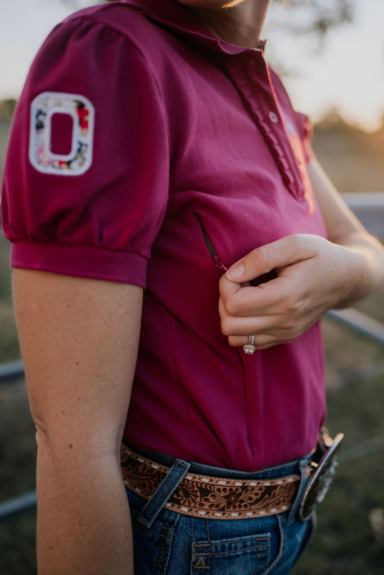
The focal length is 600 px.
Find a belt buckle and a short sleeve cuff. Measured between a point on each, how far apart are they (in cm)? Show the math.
Belt buckle: at (319, 479), depth ~ 63.7 cm
Short sleeve cuff: at (80, 261), depth ~ 44.0 cm
Gap in the image plane ~ 31.0 cm
Depth gap = 63.7 - 44.0 = 19.7 cm
Straight-line distance = sqrt(gap in the image plane**2 + depth gap**2) = sqrt(31.0**2 + 19.7**2) = 36.7 cm
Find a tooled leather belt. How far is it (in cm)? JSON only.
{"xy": [211, 491], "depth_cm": 55.7}
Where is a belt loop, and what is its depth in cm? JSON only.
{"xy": [163, 492], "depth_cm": 55.4}
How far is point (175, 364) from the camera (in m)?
0.543
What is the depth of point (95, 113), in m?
0.431
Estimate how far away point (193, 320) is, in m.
0.536
